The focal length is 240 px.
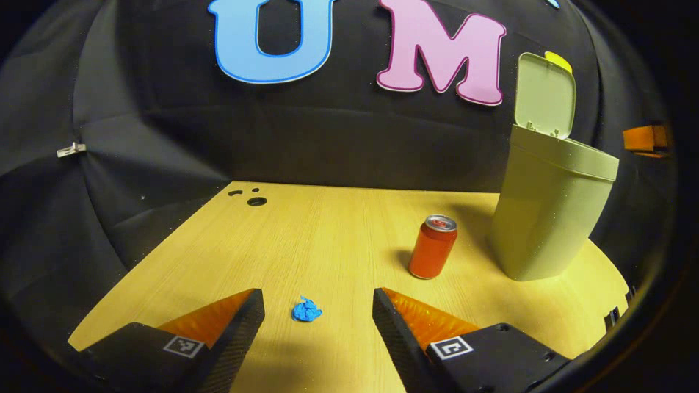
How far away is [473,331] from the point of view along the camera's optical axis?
0.080 meters

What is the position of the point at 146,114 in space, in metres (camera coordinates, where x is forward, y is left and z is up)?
(0.471, 0.603, 0.285)

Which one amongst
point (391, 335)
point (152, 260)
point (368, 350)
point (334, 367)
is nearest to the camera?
point (391, 335)

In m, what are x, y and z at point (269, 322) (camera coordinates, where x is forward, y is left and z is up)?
(0.261, 0.099, -0.195)

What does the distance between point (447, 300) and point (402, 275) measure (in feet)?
0.317

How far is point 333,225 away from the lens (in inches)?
20.38

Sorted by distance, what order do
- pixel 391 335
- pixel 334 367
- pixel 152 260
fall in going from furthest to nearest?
pixel 152 260 → pixel 334 367 → pixel 391 335

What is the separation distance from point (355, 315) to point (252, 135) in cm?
54.6

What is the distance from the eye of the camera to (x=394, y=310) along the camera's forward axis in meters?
0.121

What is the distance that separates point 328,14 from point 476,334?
63.0 centimetres

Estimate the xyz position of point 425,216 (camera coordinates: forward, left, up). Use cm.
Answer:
(57.1, -19.3, -5.7)

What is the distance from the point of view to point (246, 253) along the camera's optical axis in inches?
15.54

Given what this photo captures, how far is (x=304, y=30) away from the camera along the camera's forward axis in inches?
15.99

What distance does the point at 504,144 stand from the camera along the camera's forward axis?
575mm

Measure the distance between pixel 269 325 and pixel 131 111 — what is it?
75.2 centimetres

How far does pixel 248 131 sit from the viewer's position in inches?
22.23

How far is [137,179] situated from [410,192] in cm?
85.2

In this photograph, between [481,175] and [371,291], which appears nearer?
[371,291]

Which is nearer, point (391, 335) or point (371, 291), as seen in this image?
point (391, 335)

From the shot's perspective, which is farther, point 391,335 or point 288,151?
point 288,151

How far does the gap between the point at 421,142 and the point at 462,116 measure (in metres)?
0.144

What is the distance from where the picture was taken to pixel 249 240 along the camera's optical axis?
0.432 metres

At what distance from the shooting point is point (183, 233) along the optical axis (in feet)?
1.363
